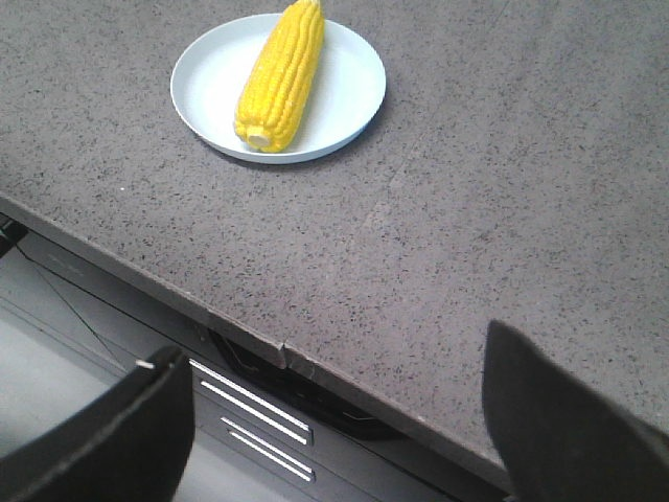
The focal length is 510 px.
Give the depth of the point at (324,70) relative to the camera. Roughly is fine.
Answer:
48 cm
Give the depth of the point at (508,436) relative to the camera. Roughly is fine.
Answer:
10 cm
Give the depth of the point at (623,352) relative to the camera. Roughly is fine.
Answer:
33 cm
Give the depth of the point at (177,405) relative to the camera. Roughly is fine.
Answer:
10 cm
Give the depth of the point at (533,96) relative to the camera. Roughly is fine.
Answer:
47 cm
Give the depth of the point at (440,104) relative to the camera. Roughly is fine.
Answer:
46 cm
